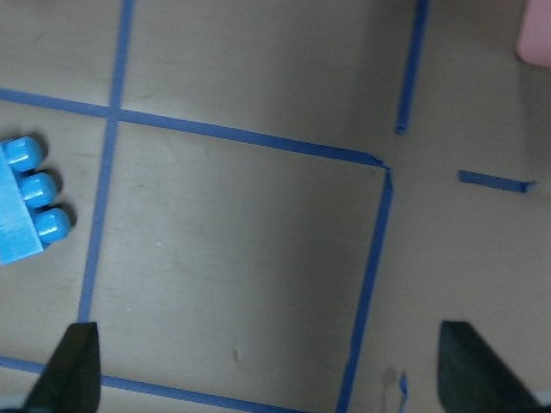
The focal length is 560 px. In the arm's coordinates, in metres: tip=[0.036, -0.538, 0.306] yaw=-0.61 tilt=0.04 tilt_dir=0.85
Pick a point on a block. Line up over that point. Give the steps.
Block: at (12, 195)
Going straight down, the gripper lands at: (245, 171)
Error right in the image: about -0.188 m
Error up in the image: about -0.012 m
Image right, in the arm's axes = (cos(yaw), sin(yaw)) = (cos(-0.61), sin(-0.61)) = (0.820, -0.573)
Image up, in the arm's axes = (-sin(yaw), cos(yaw)) = (0.573, 0.820)
Move = error right * image right + error up * image up = -0.188 * (0.820, -0.573) + (-0.012) * (0.573, 0.820) = (-0.161, 0.098) m
Goal = tip + move = (0.036, -0.538) + (-0.161, 0.098) = (-0.125, -0.440) m
Distance to move = sqrt((-0.161)^2 + 0.098^2) = 0.188 m
Lined up before the move (within 0.02 m)? 0.188 >= 0.02, so no
